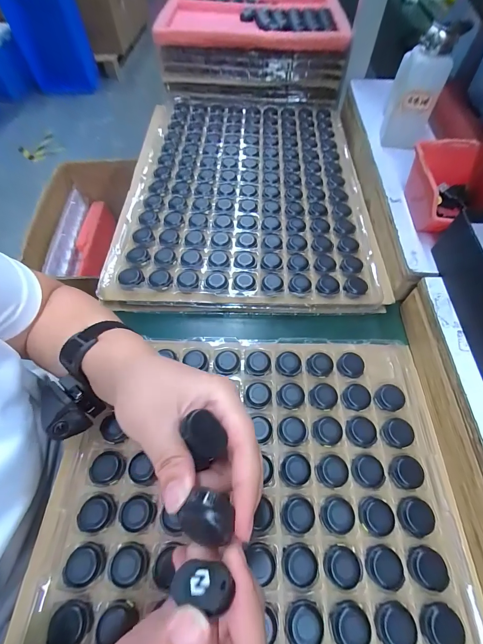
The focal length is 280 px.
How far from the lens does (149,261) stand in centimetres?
38.5

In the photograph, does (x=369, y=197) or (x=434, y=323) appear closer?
(x=434, y=323)

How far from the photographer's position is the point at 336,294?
35.6 centimetres

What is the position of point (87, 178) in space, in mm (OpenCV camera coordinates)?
(-423, -393, 813)

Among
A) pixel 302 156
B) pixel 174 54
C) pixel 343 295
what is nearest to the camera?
pixel 343 295

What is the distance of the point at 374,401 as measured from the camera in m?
0.300

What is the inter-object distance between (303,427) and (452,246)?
0.865ft

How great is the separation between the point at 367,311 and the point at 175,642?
34.9cm

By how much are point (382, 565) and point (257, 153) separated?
1.941 ft

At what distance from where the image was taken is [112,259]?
0.386 m

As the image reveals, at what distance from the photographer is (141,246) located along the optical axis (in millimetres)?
399

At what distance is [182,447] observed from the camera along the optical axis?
15.6 cm

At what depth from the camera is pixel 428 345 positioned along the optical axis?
30.5 cm

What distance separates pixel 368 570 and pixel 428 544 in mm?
58

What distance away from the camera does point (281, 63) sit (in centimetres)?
57.8

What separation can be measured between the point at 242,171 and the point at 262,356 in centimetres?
34.0

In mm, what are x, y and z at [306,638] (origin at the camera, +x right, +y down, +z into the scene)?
(50, 243, 201)

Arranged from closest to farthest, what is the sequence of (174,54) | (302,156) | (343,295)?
(343,295)
(302,156)
(174,54)

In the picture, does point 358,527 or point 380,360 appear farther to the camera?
point 380,360

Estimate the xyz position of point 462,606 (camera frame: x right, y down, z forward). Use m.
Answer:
(0.180, 0.232, 0.209)

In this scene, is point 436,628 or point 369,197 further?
point 369,197

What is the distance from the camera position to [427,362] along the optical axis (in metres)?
0.303

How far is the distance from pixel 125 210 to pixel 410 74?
0.438 meters
